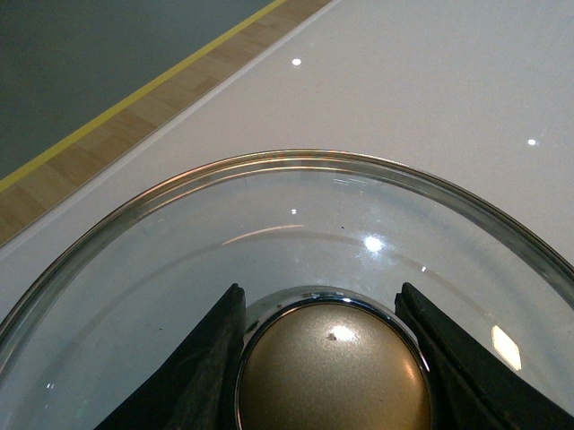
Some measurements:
Q1. Measure how far pixel (245,369) and pixel (522,31) are from each other. In meters, please.
A1. 0.392 m.

Q2. Calculate the distance from pixel (526,198) to pixel (211,152). In meters, please.
A2. 0.201 m.

Q3. Depth of pixel (380,143) from the viewer in meters?
A3. 0.244 m.

Q4. In this picture, how far from the camera is pixel (211,152) in meters?
A4. 0.245 m.

Q5. Tell me how far it is between pixel (380,143) and pixel (184,399). In meters, please.
A5. 0.218 m.

Q6. From this vantage point, how far off is pixel (522,31) in meters?
A6. 0.324 m.

